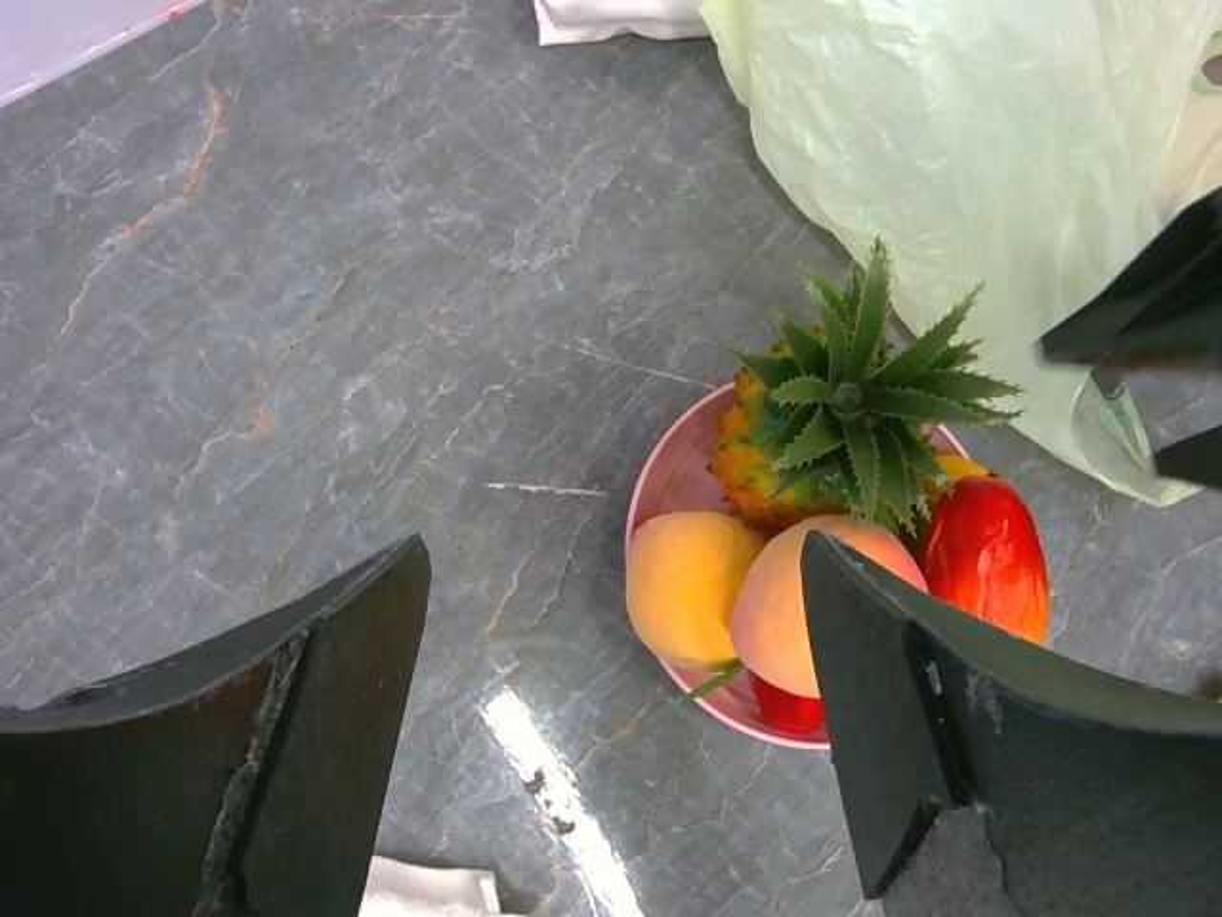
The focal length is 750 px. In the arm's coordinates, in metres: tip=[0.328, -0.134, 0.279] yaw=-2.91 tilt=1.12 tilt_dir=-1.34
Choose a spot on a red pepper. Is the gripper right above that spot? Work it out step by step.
Red pepper: pixel (982, 562)
Going straight down, the gripper lands at: (620, 612)
Offset right in the image ≈ 0.142 m
Offset up in the image ≈ 0.012 m
Image right, in the arm's axes = (cos(yaw), sin(yaw)) = (cos(-2.91), sin(-2.91)) = (-0.973, -0.230)
Image up, in the arm's axes = (-sin(yaw), cos(yaw)) = (0.230, -0.973)
Move = offset right · image right + offset up · image up = 0.142 · (-0.973, -0.230) + 0.012 · (0.230, -0.973) = (-0.135, -0.044) m
Target = tip + move = (0.328, -0.134) + (-0.135, -0.044) = (0.193, -0.178) m
Length of the move = √((-0.135)² + (-0.044)²) = 0.142 m
Lined up (within 0.02 m)? 0.142 ≥ 0.02, so no
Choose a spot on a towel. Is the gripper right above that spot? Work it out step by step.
Towel: pixel (401, 889)
Going straight down, the gripper lands at: (620, 612)
Offset right in the image ≈ -0.106 m
Offset up in the image ≈ -0.133 m
Image right, in the arm's axes = (cos(yaw), sin(yaw)) = (cos(-2.91), sin(-2.91)) = (-0.973, -0.230)
Image up, in the arm's axes = (-sin(yaw), cos(yaw)) = (0.230, -0.973)
Move = offset right · image right + offset up · image up = -0.106 · (-0.973, -0.230) + (-0.133) · (0.230, -0.973) = (0.073, 0.154) m
Target = tip + move = (0.328, -0.134) + (0.073, 0.154) = (0.401, 0.020) m
Length of the move = √(0.073² + 0.154²) = 0.170 m
Lined up (within 0.02 m)? 0.170 ≥ 0.02, so no
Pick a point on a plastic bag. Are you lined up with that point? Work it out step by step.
Plastic bag: pixel (1012, 144)
Going straight down, the gripper lands at: (620, 612)
Offset right in the image ≈ 0.197 m
Offset up in the image ≈ 0.221 m
Image right, in the arm's axes = (cos(yaw), sin(yaw)) = (cos(-2.91), sin(-2.91)) = (-0.973, -0.230)
Image up, in the arm's axes = (-sin(yaw), cos(yaw)) = (0.230, -0.973)
Move = offset right · image right + offset up · image up = 0.197 · (-0.973, -0.230) + 0.221 · (0.230, -0.973) = (-0.141, -0.260) m
Target = tip + move = (0.328, -0.134) + (-0.141, -0.260) = (0.187, -0.394) m
Length of the move = √((-0.141)² + (-0.260)²) = 0.296 m
Lined up (within 0.02 m)? 0.296 ≥ 0.02, so no
